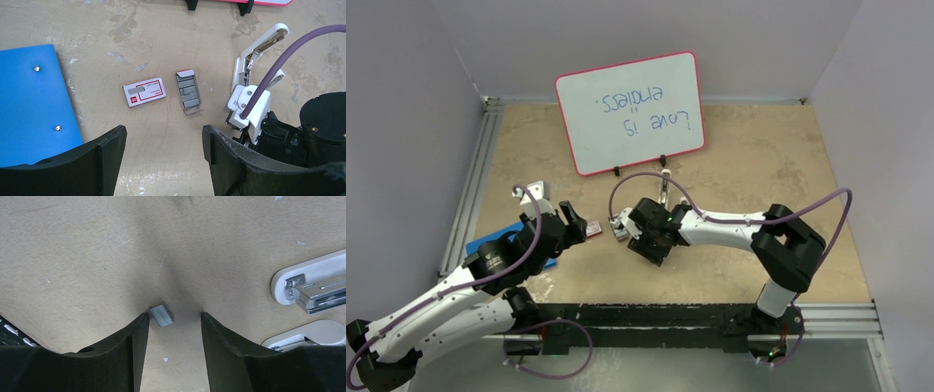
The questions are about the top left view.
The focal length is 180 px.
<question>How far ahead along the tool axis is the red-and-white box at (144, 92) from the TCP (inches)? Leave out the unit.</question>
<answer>5.2</answer>
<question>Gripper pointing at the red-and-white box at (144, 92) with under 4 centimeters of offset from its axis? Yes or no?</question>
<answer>no</answer>
